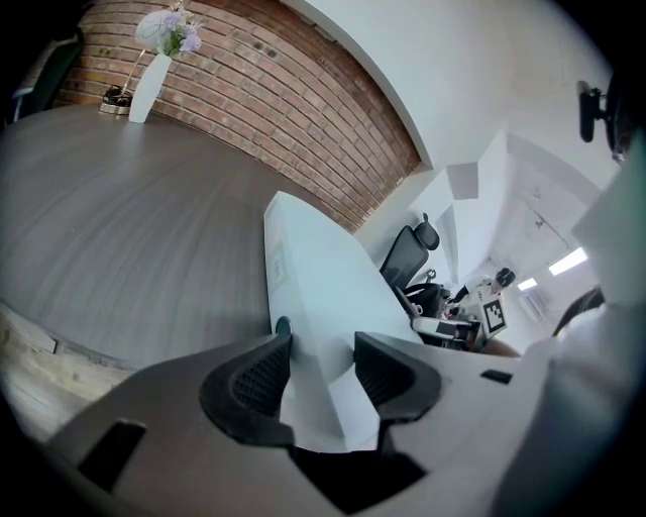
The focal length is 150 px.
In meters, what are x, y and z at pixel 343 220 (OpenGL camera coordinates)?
(0.151, 0.280, -1.091)

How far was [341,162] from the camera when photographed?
78.3 cm

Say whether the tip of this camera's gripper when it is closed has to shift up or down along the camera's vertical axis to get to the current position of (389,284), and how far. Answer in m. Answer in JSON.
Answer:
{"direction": "down", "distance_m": 0.135}

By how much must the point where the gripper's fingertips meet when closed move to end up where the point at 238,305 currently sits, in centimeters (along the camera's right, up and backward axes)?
(-8.9, 0.8, -2.3)

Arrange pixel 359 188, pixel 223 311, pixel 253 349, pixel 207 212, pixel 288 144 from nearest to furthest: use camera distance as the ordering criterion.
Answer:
pixel 253 349 < pixel 223 311 < pixel 207 212 < pixel 288 144 < pixel 359 188

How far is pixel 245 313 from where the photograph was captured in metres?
0.132

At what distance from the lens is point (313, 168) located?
762mm

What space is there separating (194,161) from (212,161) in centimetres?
6.8

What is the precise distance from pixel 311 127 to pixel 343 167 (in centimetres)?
28.6

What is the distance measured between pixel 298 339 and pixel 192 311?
9.0cm

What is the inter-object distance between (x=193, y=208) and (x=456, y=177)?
4.591 ft

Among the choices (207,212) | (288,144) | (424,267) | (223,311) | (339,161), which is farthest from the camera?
(424,267)

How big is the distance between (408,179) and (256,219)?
115.5 cm

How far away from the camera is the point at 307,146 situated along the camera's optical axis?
67.4 cm

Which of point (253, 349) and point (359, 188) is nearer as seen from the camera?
point (253, 349)

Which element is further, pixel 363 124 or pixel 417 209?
pixel 417 209

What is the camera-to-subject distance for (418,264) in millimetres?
1143

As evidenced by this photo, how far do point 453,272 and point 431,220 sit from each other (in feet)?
9.892

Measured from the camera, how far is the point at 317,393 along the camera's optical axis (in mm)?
73

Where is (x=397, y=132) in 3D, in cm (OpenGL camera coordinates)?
(45.7, 77.9, -72.6)

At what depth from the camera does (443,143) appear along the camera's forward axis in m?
0.699

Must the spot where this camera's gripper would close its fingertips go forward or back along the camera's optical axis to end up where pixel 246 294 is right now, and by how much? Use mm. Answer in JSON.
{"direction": "forward", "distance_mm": 39}

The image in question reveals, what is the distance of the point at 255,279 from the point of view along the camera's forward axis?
0.172m

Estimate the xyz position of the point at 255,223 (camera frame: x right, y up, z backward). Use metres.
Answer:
(-0.119, 0.063, -0.255)

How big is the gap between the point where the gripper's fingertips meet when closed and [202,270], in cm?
13.7

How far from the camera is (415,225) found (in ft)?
3.465
